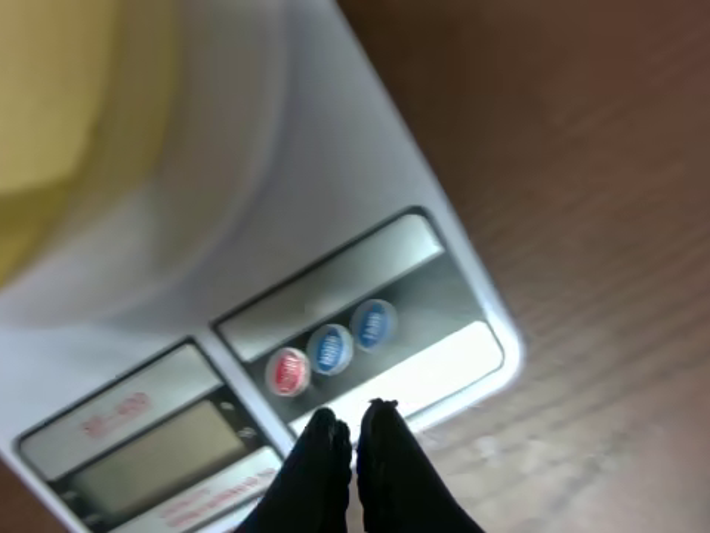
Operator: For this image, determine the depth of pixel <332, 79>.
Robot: Looks like 12.1 centimeters.
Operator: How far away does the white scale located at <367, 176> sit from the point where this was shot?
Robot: Its depth is about 12.5 centimeters.
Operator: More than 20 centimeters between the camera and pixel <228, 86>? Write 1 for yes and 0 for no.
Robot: 0
